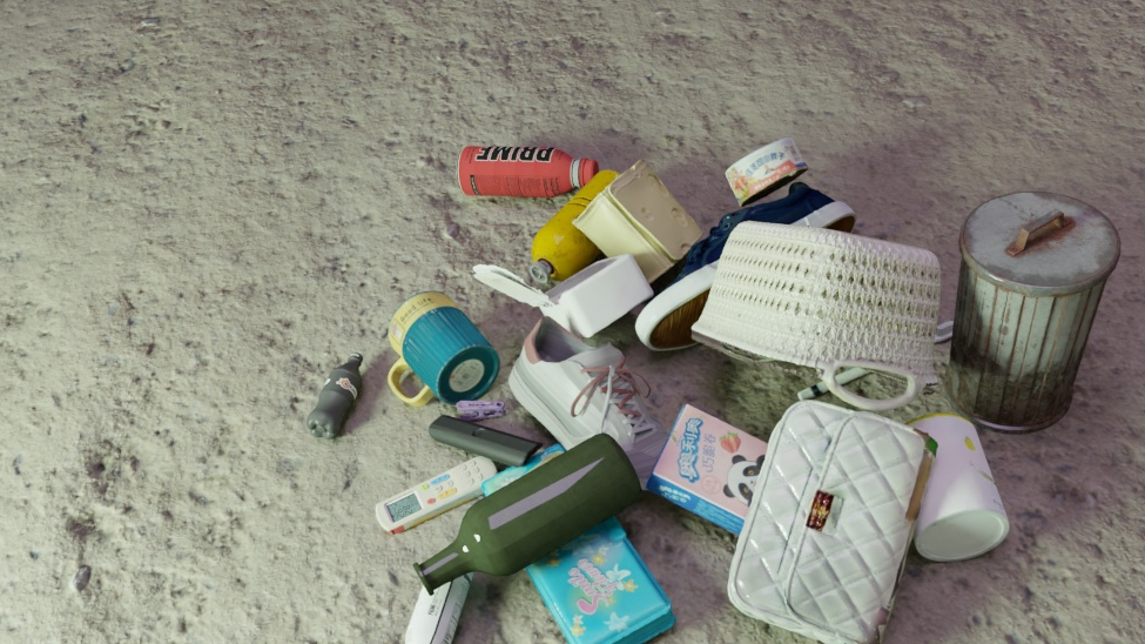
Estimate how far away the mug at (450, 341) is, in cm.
115.8
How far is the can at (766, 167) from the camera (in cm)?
121.2
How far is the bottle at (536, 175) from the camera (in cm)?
136.6
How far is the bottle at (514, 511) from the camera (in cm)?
94.9
